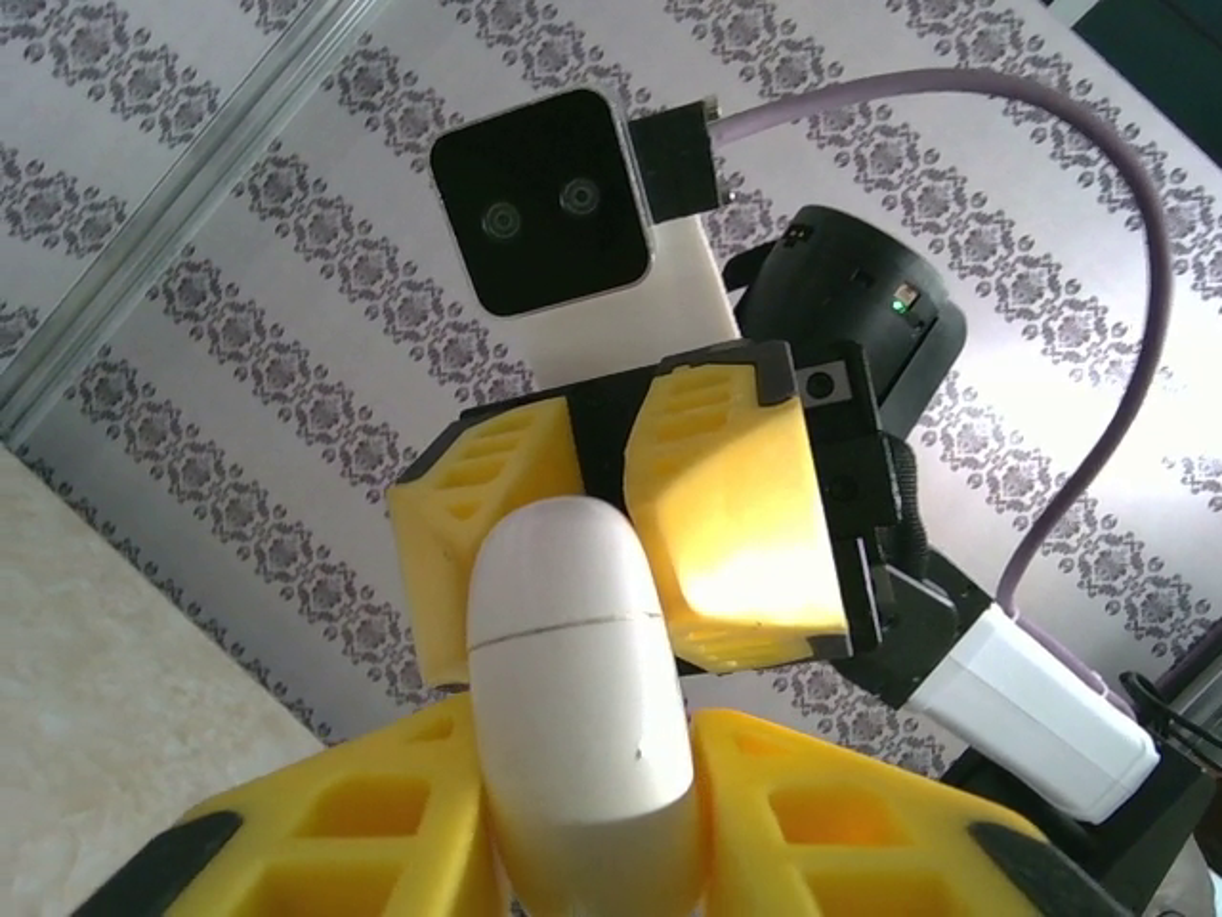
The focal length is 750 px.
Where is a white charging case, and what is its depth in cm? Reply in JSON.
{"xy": [575, 652], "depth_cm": 7.4}
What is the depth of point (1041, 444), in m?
0.70
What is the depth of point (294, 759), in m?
0.63
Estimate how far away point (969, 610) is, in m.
0.28
